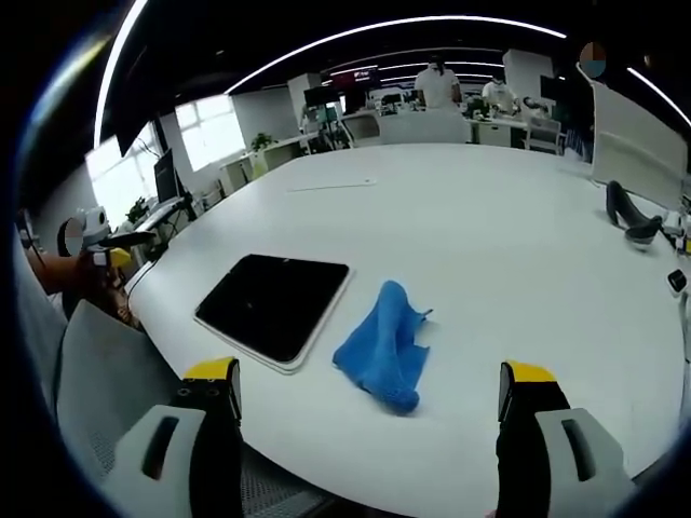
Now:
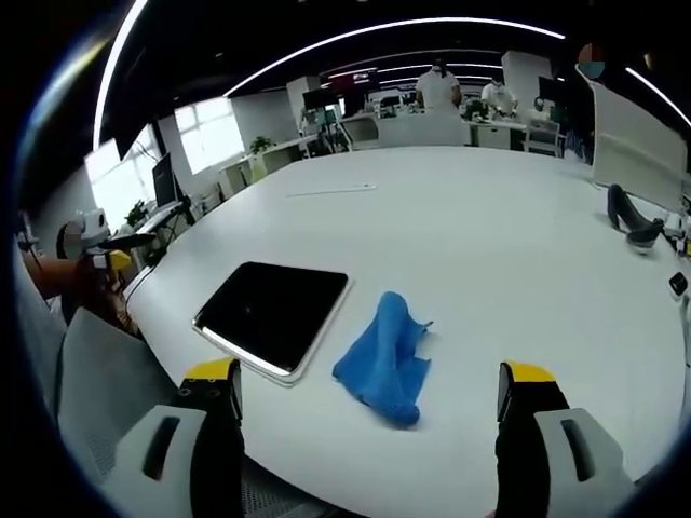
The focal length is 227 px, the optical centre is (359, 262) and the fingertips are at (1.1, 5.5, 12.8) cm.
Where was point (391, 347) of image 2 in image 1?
[391, 333]
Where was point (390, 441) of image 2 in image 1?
[390, 430]
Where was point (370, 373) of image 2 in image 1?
[371, 359]
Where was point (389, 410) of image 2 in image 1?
[389, 396]
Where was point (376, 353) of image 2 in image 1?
[376, 340]
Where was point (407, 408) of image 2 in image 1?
[407, 394]
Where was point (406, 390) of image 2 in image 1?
[406, 376]
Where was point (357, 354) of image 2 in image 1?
[357, 341]
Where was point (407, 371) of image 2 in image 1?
[407, 358]
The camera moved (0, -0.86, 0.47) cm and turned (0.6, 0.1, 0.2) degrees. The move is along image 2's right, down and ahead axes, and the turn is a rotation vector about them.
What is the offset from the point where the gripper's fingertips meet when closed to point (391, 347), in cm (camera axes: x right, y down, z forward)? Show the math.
Same point in image 1: (391, 333)
Lens distortion: too large to triangulate
Depth ≈ 17.9 cm
Right of the camera ≈ 2.7 cm
Down from the camera ≈ 7.1 cm
From the fingertips = (right, down, depth) − fingertips = (2.7, 7.1, 17.9) − (1.1, 5.5, 12.8) = (1.6, 1.6, 5.1) cm
Between the fingers? no
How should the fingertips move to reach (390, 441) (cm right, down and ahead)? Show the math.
Same point in image 1: (390, 430)
Lens distortion: too large to triangulate
Depth ≈ 13.7 cm
Right of the camera ≈ 2.4 cm
Down from the camera ≈ 14.2 cm
From the fingertips = (right, down, depth) − fingertips = (2.4, 14.2, 13.7) − (1.1, 5.5, 12.8) = (1.3, 8.7, 0.9) cm
Between the fingers? no
